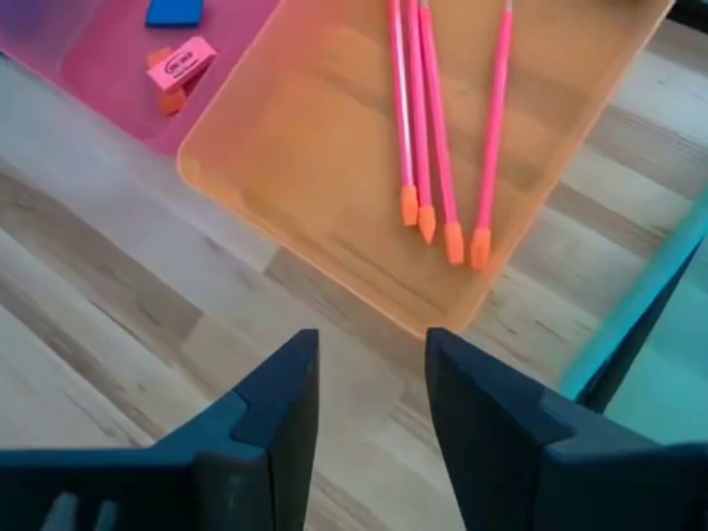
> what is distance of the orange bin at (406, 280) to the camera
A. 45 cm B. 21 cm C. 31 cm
C
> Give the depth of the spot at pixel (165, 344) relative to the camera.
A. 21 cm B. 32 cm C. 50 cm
B
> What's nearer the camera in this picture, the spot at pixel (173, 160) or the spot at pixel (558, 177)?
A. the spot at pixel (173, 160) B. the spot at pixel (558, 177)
B
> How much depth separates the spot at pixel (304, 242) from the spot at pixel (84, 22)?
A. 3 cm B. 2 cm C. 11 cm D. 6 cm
D
